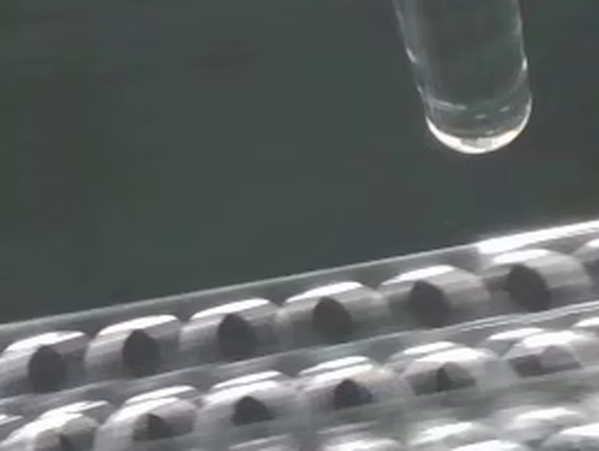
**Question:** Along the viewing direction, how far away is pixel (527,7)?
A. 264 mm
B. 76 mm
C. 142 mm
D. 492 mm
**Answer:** D.

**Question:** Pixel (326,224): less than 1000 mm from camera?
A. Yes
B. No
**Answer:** A.

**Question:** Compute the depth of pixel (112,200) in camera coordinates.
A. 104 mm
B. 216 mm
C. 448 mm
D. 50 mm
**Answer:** C.

